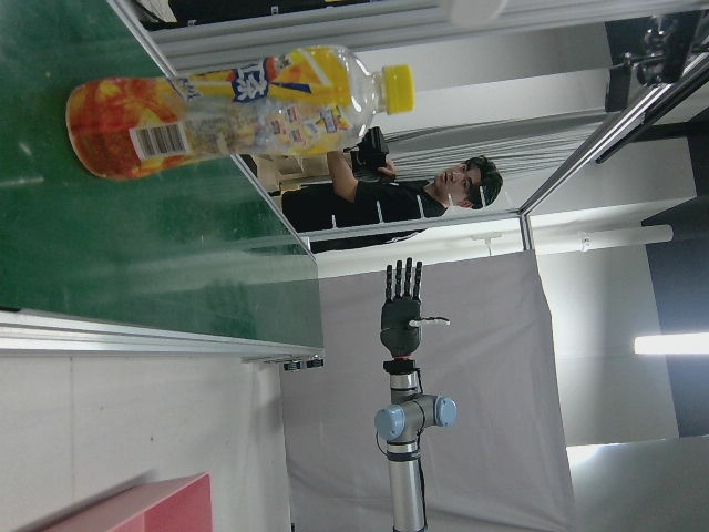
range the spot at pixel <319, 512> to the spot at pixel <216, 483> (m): 0.78
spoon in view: No.
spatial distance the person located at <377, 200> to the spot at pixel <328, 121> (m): 1.66
